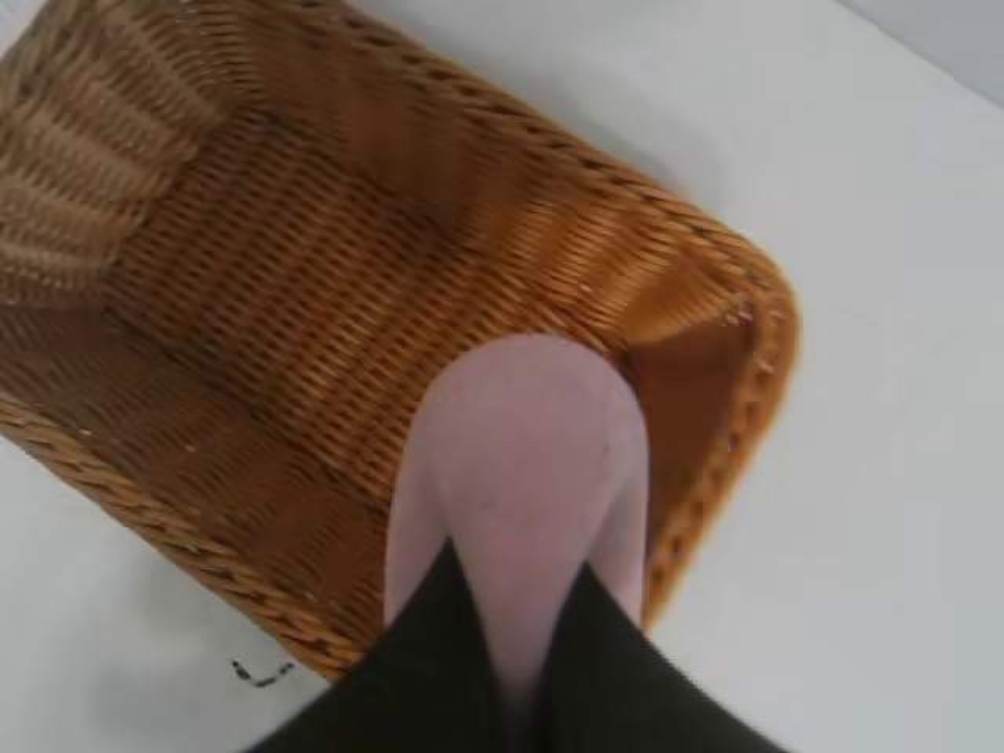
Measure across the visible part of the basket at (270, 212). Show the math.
Real size ≈ 18.5 cm
Edges: (190, 571), (482, 82)
Size in the image = √((482 − 190)² + (571 − 82)²) = 570 px
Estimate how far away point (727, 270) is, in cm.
28.3
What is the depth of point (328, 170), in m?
0.354
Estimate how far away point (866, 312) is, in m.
0.358
